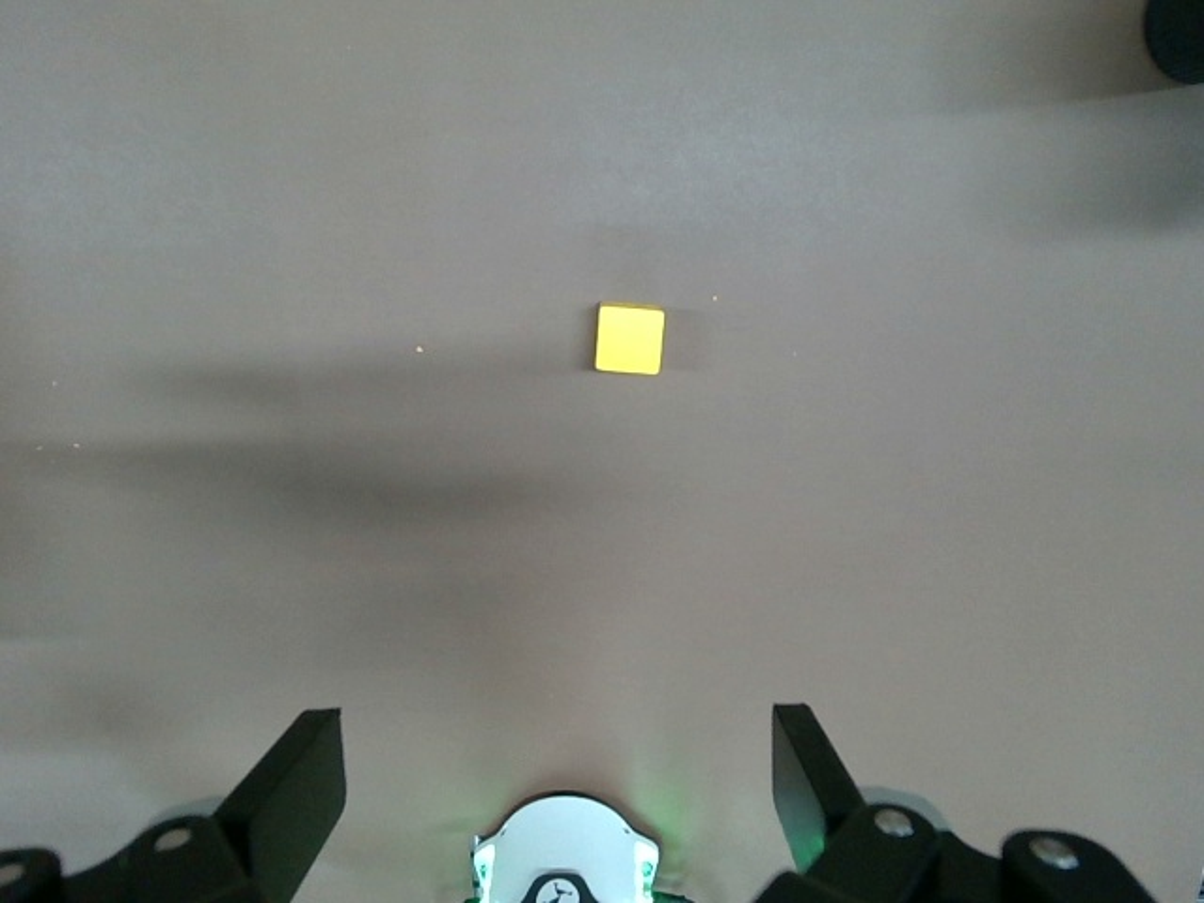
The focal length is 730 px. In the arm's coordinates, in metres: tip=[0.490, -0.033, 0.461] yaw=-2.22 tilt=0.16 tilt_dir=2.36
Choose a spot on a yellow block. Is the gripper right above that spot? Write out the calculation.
Yellow block: at (629, 328)
Spot straight below the gripper: (599, 375)
Error right in the image: about 0.024 m
Error up in the image: about 0.045 m
Image right, in the arm's axes = (cos(yaw), sin(yaw)) = (cos(-2.22), sin(-2.22)) = (-0.605, -0.797)
Image up, in the arm's axes = (-sin(yaw), cos(yaw)) = (0.797, -0.605)
Move = error right * image right + error up * image up = 0.024 * (-0.605, -0.797) + 0.045 * (0.797, -0.605) = (0.021, -0.046) m
Goal = tip + move = (0.490, -0.033) + (0.021, -0.046) = (0.511, -0.079) m
Distance to move = sqrt(0.021^2 + (-0.046)^2) = 0.051 m
Lined up (within 0.02 m)? 0.051 >= 0.02, so no
